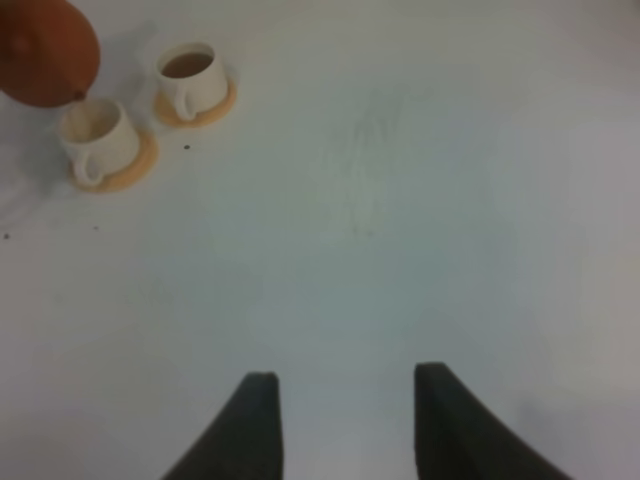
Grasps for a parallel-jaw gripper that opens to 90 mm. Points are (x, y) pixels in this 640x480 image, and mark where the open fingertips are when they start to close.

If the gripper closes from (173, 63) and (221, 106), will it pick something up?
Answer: Yes

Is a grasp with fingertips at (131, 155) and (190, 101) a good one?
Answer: No

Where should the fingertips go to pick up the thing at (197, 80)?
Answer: [[151, 100], [238, 75]]

